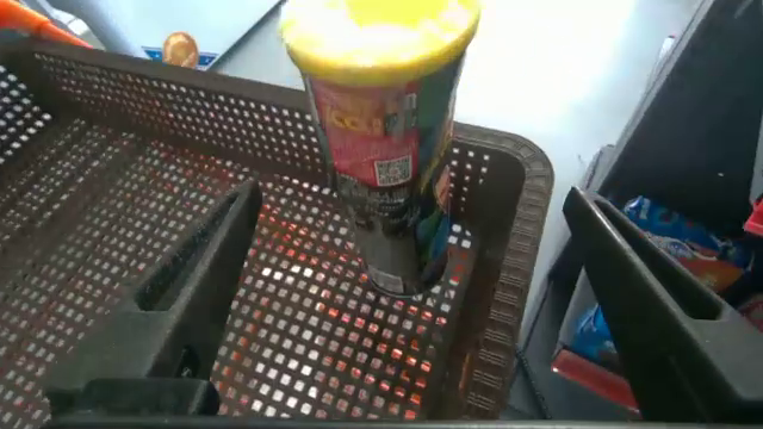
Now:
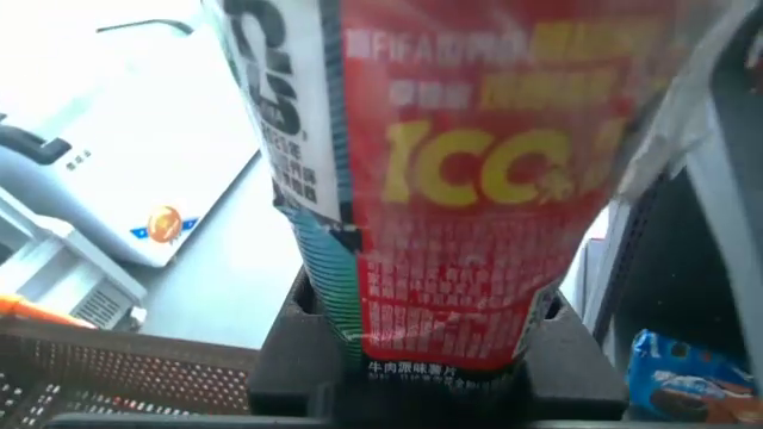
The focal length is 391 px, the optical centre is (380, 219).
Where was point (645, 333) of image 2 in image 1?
[640, 198]
